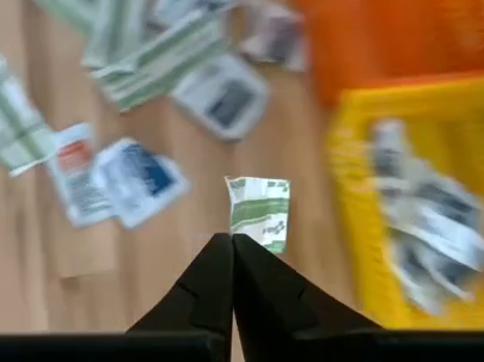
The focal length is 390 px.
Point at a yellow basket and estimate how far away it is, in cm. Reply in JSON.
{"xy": [466, 116], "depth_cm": 26.1}
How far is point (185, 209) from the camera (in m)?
0.25
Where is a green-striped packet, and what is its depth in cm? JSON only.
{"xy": [14, 129], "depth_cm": 24.1}
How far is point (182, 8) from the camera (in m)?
0.27
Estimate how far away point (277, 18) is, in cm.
28.3
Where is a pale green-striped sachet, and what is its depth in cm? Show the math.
Location: (193, 42)
Opposite edges: (107, 96), (223, 25)
Apparent size = √((223 - 107)² + (96 - 25)²) = 136 px
Physical size ≈ 9.6 cm
Depth = focal length · physical size / apparent size = 390 · 9.6 / 136 = 27.5 cm
